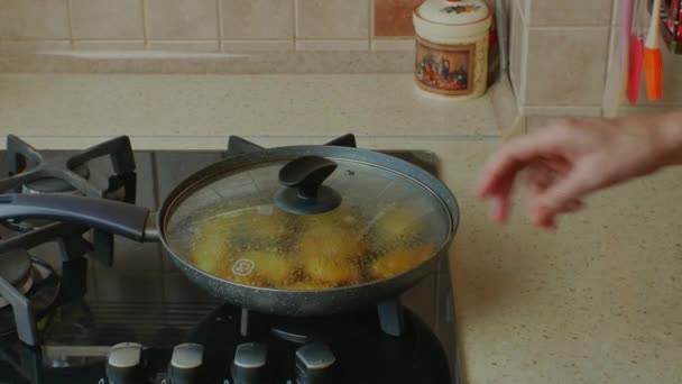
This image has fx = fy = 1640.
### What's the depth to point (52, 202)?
149.7 cm

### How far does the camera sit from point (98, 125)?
191.5 cm

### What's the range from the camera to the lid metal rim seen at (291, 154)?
160.3 cm

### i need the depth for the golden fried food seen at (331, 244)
144.0 cm

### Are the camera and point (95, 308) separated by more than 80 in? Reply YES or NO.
NO

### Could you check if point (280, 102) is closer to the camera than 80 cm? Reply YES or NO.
NO

